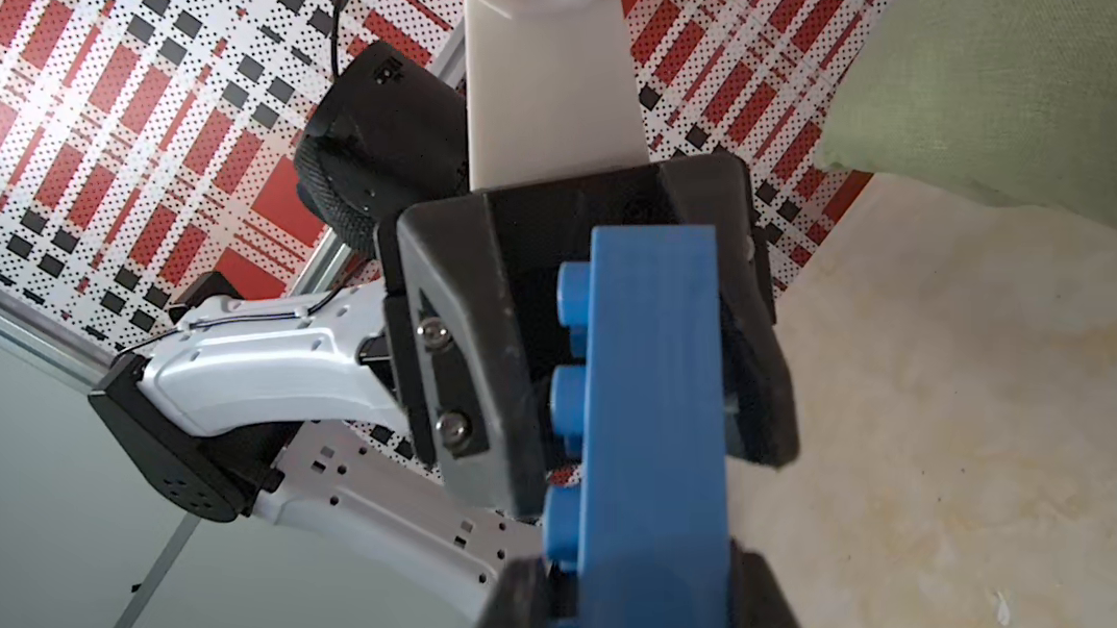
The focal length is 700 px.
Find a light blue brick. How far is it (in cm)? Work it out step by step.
Location: (649, 466)
Endpoints: (546, 499), (726, 494)
Span in pixels = sqrt((726 - 546)**2 + (499 - 494)**2) = 180 px
True span ~ 2.6 cm
Depth = focal length * true span / span in pixels = 700 * 2.6 / 180 = 10.1 cm
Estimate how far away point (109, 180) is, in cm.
72.1
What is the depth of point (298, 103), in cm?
72.1
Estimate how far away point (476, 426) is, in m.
0.15
